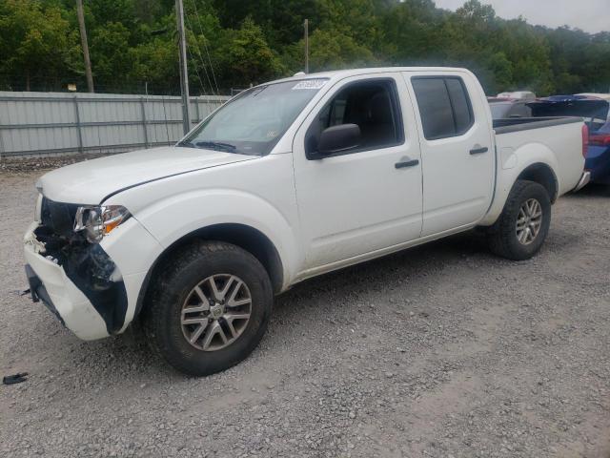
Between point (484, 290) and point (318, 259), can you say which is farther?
point (484, 290)

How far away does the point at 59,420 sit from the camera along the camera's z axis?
2799 millimetres

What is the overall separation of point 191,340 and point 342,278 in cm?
207

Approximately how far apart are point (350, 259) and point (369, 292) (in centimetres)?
76

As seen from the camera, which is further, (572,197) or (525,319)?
(572,197)

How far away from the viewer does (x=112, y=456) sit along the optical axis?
8.25ft

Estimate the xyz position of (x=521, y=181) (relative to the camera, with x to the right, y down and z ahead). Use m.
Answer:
(2.11, -0.46, 5.04)

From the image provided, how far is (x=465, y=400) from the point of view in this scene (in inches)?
113

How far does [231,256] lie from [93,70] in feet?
146

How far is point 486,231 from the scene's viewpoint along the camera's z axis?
201 inches

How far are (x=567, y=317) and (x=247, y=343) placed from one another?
7.97ft

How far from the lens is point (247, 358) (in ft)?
11.1

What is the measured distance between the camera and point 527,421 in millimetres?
2676

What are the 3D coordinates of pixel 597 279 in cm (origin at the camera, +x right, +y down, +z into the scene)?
(265, 45, 471)

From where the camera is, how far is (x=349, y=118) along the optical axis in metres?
4.13

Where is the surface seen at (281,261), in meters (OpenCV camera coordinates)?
(-0.15, 0.22, 3.39)

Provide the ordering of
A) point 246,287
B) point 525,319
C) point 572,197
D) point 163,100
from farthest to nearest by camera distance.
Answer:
point 163,100
point 572,197
point 525,319
point 246,287

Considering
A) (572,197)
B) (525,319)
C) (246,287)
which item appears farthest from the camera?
(572,197)

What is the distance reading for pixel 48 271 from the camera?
297cm

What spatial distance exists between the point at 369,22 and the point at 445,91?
7084 cm

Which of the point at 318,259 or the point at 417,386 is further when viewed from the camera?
the point at 318,259

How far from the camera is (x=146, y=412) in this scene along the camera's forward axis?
9.37 ft

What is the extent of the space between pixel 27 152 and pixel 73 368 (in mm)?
15091
